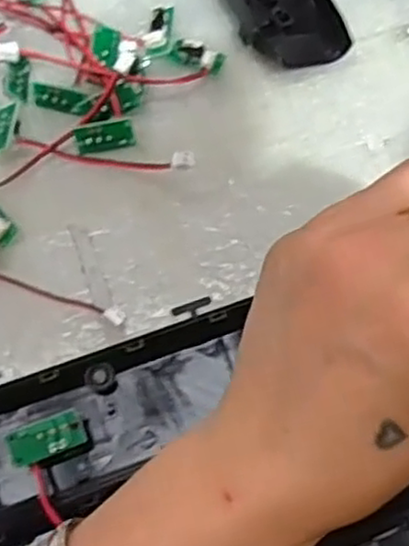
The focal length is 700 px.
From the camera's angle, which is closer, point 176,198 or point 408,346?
point 408,346

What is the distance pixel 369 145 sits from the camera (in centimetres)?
35.6

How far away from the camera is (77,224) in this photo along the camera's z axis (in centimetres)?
34.3

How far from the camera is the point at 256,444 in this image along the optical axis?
0.184 meters

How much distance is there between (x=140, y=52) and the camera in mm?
373

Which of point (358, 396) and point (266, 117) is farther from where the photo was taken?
point (266, 117)

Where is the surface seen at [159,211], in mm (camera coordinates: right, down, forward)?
(-22, -30, 346)

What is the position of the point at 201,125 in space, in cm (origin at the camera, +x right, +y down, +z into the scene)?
(-0.1, -7.4, 36.0)

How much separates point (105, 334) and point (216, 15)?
0.617 feet

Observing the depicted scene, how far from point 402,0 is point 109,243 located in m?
0.211

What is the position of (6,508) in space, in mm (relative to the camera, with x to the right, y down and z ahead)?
(-85, 102, 301)

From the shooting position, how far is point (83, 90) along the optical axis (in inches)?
14.10

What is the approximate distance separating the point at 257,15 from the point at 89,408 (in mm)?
222

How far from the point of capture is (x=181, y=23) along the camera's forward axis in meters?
0.386

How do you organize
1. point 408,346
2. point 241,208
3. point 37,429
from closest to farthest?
point 408,346 < point 37,429 < point 241,208

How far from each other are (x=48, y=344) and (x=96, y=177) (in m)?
0.088

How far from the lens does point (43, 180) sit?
1.150 feet

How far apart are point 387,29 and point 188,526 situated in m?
0.301

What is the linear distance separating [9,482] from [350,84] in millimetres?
257

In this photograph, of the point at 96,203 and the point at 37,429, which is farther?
the point at 96,203

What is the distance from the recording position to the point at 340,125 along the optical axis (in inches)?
14.11

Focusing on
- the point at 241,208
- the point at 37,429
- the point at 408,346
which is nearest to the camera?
the point at 408,346

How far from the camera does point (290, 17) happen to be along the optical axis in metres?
0.375
